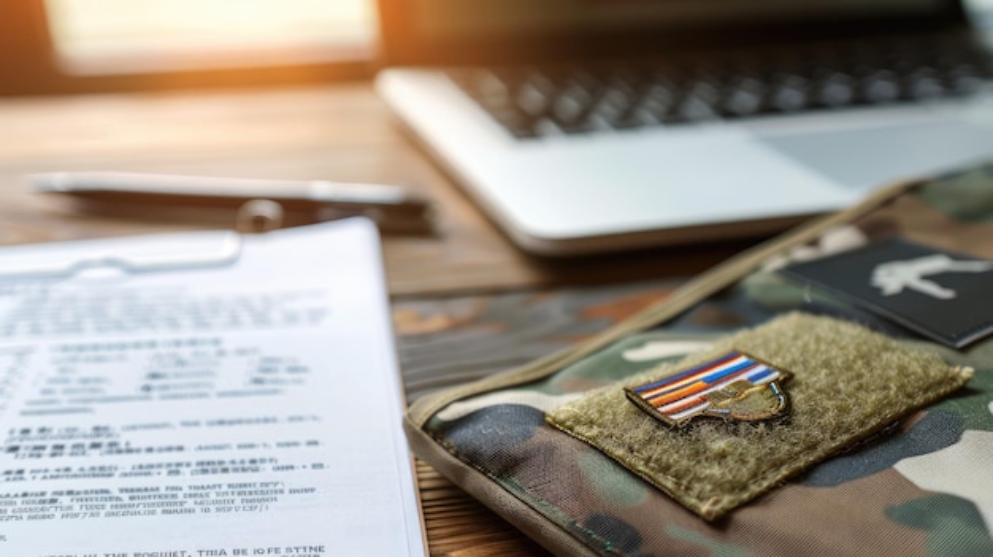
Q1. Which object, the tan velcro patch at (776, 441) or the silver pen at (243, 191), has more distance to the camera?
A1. the silver pen

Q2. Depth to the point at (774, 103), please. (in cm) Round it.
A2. 60 centimetres

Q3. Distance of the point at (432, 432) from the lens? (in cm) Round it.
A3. 37 centimetres

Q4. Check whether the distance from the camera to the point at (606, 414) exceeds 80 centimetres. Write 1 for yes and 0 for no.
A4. 0

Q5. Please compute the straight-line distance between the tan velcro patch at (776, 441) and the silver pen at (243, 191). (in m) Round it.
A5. 0.24 metres

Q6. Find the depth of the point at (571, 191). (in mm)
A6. 506 millimetres

